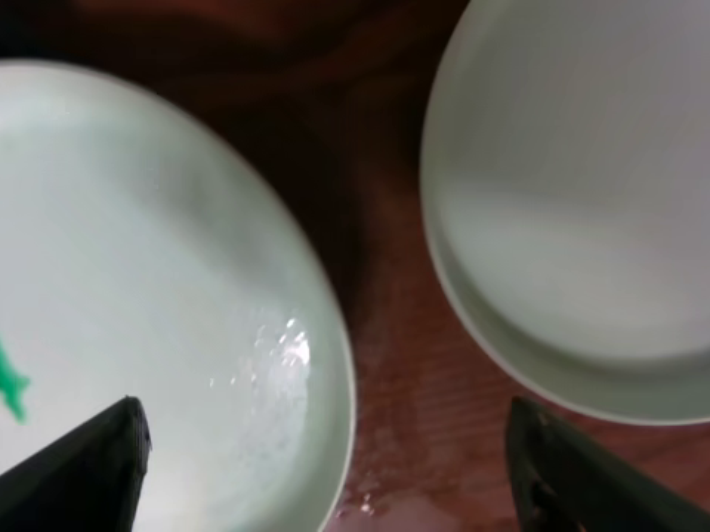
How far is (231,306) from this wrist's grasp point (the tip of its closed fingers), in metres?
0.090

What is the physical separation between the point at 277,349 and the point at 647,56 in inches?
6.50

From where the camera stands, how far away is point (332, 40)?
166 millimetres

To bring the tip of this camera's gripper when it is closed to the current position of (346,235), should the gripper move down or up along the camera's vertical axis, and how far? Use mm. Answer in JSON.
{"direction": "up", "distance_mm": 46}

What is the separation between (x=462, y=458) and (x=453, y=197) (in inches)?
4.28

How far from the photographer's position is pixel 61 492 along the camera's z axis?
64 millimetres

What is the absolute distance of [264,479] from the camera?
189 millimetres

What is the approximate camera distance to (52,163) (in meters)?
0.156

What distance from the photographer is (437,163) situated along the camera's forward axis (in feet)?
0.542

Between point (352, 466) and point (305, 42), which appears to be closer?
point (305, 42)

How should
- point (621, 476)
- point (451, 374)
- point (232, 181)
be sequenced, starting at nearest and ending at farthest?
point (621, 476)
point (232, 181)
point (451, 374)

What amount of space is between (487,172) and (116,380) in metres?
0.158

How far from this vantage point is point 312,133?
171 millimetres

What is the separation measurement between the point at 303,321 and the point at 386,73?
3.68 inches

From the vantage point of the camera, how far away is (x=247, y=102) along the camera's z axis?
16.6 centimetres

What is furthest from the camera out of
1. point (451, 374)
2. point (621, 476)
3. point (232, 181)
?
point (451, 374)

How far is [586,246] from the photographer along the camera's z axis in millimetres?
183

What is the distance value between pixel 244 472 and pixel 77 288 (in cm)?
9.6

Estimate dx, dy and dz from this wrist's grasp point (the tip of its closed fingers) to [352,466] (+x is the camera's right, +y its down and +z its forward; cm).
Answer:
(0.6, 4.8, 10.3)

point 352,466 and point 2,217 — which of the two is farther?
point 352,466

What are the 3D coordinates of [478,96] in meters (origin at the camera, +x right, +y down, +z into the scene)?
(0.041, -0.057, 0.165)

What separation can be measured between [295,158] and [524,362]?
4.35 inches

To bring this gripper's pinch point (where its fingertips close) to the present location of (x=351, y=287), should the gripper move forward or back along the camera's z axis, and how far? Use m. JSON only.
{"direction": "forward", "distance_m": 0.088}

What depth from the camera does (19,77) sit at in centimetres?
13.8

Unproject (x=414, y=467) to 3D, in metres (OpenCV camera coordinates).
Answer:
(0.024, 0.083, 0.200)

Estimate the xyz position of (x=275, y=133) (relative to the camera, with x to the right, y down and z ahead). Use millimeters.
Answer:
(-28, -47, 169)

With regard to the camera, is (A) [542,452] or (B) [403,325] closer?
(A) [542,452]
